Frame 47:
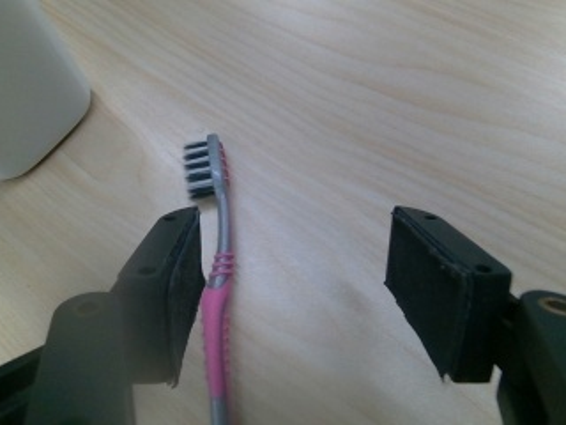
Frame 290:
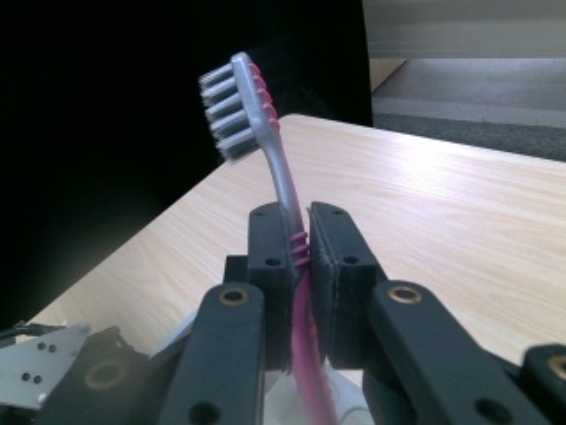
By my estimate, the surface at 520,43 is 1345 millimeters from the camera.
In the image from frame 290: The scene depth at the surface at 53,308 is 485 millimeters.
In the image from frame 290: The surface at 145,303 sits 441 millimeters from the camera.
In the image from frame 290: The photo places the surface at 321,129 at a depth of 595 millimeters.
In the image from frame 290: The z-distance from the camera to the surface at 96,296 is 477 millimeters.
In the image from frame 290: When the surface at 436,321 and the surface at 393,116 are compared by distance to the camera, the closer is the surface at 436,321.
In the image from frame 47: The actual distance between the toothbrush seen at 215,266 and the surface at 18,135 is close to 106 millimeters.
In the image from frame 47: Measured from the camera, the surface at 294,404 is 139 millimeters away.
